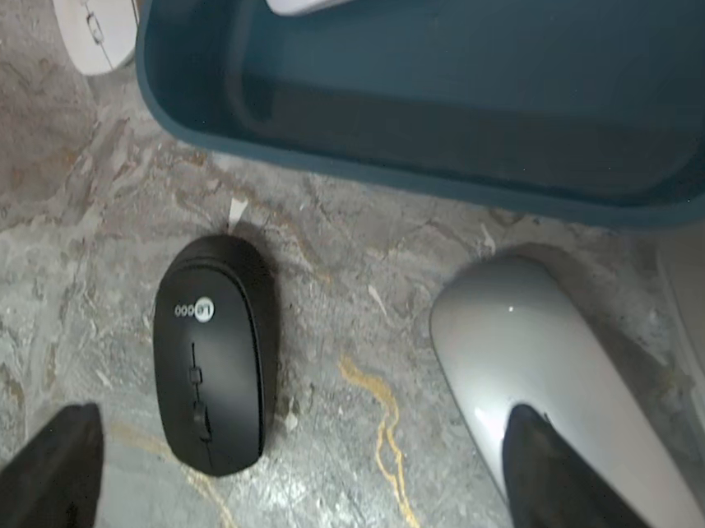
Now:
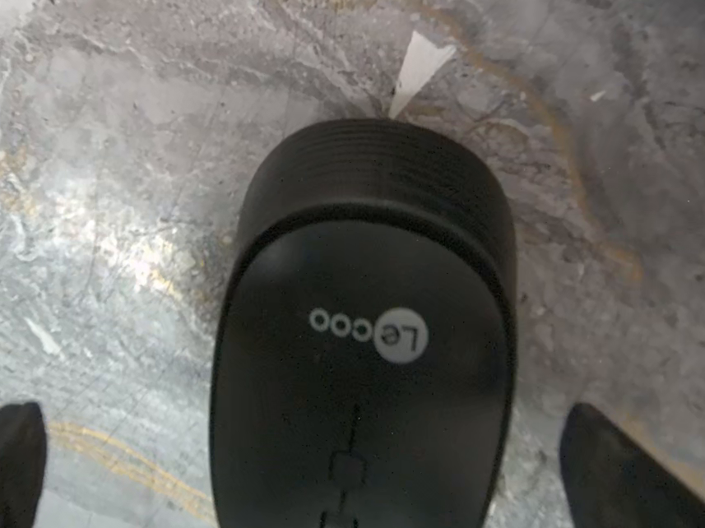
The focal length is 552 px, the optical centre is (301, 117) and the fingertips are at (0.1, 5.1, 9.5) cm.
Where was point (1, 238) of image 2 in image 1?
[86, 333]
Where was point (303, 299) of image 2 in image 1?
[172, 304]
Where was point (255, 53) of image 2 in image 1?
[176, 223]
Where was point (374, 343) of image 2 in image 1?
[195, 314]
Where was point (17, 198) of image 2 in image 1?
[92, 311]
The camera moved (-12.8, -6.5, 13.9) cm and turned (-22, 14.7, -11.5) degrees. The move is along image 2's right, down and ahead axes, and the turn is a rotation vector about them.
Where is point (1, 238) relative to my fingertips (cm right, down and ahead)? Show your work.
Same point in image 1: (86, 333)
Lens distortion: small, but non-square pixels can throw off triangulation
Depth ~ 13.9 cm
Right of the camera ~ -7.5 cm
Down from the camera ~ 2.8 cm
From the fingertips = (right, down, depth) - fingertips = (-7.5, 2.8, 13.9) - (0.1, 5.1, 9.5) = (-7.6, -2.3, 4.4) cm
Between the fingers? no
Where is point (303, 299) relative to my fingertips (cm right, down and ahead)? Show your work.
Same point in image 1: (172, 304)
Lens distortion: small
Corrected for the turn = (172, 304) rotated by (22, -14.7, 11.5) degrees = (3, 47)
Disparity in x = 3 - 303 = -300 px
Pixels from centre = 3 - 301 = -298 px
Depth = (focal length * move right - pixels from centre * move ahead) / disparity = (552 * (-12.8) - (-298) * 13.9) / (-300) = (-7065.6 - (-4142.2)) / (-300) = -2923.4 / (-300) = 9.7 cm
Right of the camera ~ 0.0 cm
Down from the camera ~ 3.0 cm
From the fingertips = (right, down, depth) - fingertips = (0.0, 3.0, 9.7) - (0.1, 5.1, 9.5) = (-0.1, -2.1, 0.2) cm
Between the fingers? maybe
